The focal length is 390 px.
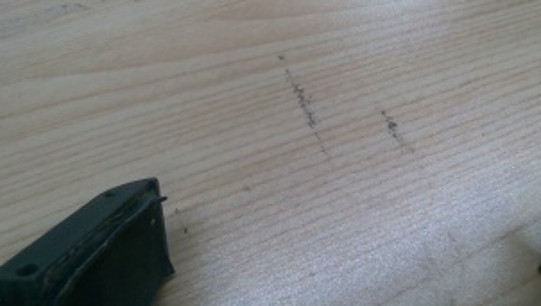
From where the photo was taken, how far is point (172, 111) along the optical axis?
126mm

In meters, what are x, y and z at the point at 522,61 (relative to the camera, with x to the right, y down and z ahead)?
(0.086, -0.031, 0.125)

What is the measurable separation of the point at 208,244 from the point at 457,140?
8.0cm

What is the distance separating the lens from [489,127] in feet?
0.379

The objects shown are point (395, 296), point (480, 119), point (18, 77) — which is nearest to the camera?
point (395, 296)

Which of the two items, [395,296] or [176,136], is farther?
[176,136]

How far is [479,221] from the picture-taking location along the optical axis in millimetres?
102

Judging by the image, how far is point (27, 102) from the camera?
0.441ft

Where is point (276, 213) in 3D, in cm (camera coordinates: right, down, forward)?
(0.2, 1.7, 10.6)

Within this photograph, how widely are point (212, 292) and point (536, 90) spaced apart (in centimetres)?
11.7

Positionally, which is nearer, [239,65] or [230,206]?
[230,206]

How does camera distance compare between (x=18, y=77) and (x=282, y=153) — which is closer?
(x=282, y=153)

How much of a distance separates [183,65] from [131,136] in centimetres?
3.1

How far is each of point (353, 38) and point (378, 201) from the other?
0.205ft

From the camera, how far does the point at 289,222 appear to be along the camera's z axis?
0.104 m

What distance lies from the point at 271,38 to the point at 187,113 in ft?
0.138

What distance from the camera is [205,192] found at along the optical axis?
0.363 ft

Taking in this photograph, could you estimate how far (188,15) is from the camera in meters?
0.151

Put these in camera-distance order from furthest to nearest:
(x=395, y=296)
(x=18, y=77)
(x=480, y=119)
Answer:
1. (x=18, y=77)
2. (x=480, y=119)
3. (x=395, y=296)

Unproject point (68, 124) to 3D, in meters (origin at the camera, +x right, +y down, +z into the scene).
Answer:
(-0.062, -0.009, 0.128)

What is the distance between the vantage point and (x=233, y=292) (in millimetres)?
97

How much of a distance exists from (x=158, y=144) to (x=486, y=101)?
10.4cm

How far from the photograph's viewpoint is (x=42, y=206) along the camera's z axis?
0.114 m
